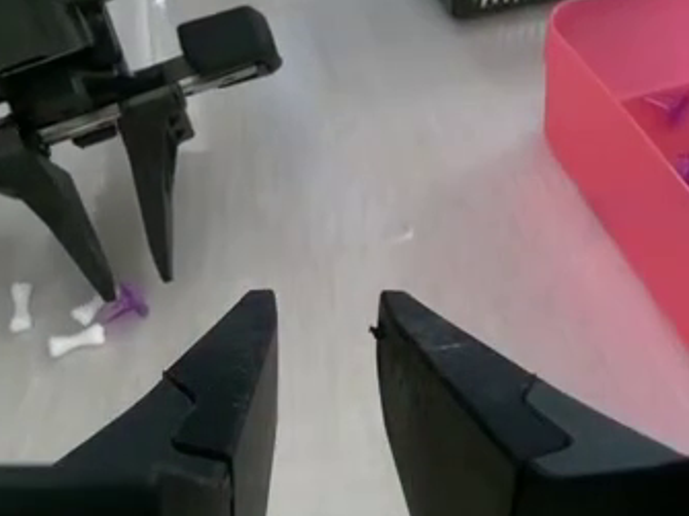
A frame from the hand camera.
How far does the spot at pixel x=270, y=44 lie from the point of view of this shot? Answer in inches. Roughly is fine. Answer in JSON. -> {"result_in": 11}
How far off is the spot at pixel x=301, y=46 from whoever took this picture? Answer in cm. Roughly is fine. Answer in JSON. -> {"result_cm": 40}
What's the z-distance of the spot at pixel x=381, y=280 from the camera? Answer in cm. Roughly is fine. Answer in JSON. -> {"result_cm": 30}
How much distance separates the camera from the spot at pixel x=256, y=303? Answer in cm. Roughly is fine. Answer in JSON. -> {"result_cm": 10}
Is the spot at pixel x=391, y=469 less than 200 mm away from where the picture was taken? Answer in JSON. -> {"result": false}
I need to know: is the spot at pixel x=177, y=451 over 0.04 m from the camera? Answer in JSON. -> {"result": true}
